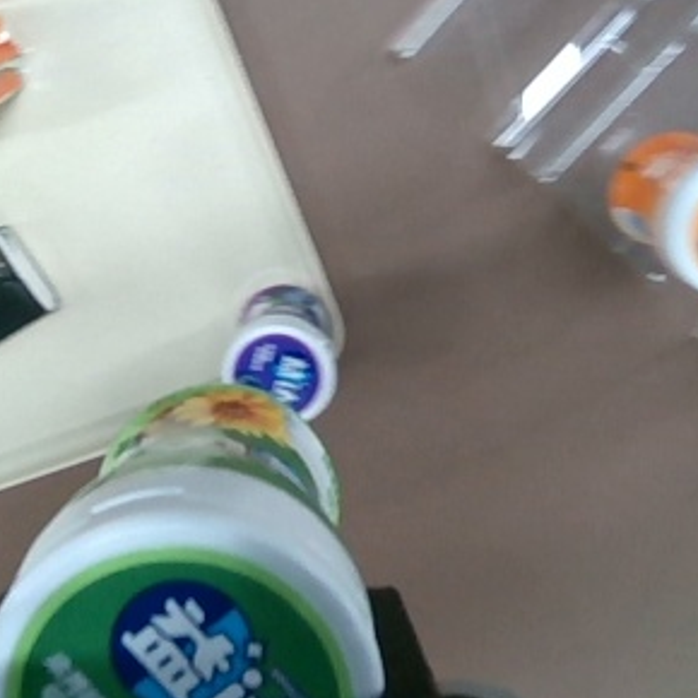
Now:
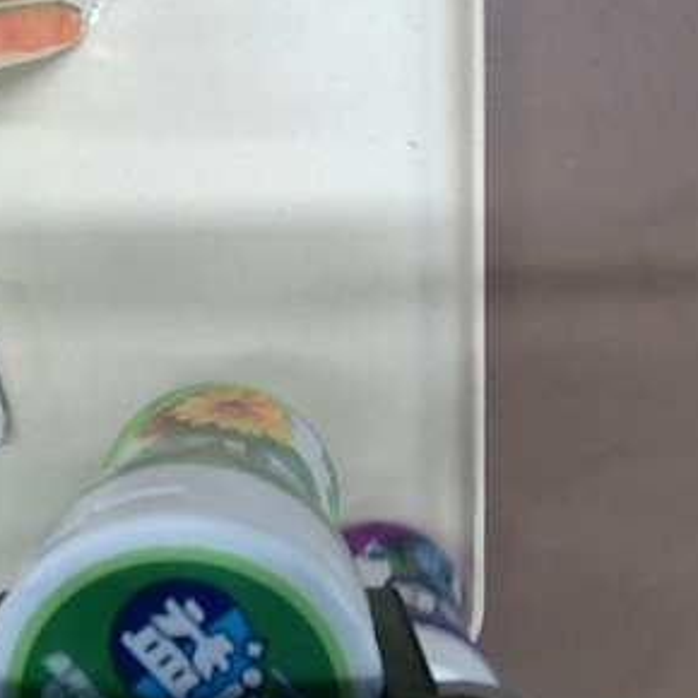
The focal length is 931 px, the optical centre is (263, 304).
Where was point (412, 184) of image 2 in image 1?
[215, 98]
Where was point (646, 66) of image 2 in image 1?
out of view
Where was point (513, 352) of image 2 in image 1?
[305, 171]
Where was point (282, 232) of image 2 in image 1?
[159, 148]
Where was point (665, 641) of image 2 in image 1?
[452, 307]
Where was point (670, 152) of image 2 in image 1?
[345, 36]
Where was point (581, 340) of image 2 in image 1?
[338, 153]
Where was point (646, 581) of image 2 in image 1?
[427, 275]
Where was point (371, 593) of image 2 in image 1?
on the gripper
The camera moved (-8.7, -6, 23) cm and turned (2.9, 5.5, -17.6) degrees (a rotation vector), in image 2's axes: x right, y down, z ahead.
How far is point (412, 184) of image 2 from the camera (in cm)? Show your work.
In image 1: (215, 98)
Lens distortion: small
Without the rotation = (215, 98) rotated by (-2.9, -5.5, 17.6) degrees = (184, 127)
Disparity in x = 184 − 412 = -228 px
Pixels from centre = 184 − 263 = -79 px
Depth = (focal length × move right − pixels from centre × move ahead) / disparity = (931 × (-8.7) − (-79) × 23) / (-228) = (-8099.7 − (-1817)) / (-228) = -6282.7 / (-228) = 27.6 cm
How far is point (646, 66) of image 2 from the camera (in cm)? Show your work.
In image 1: out of view, so can't triangulate
Depth by eye ≈ 27.0 cm
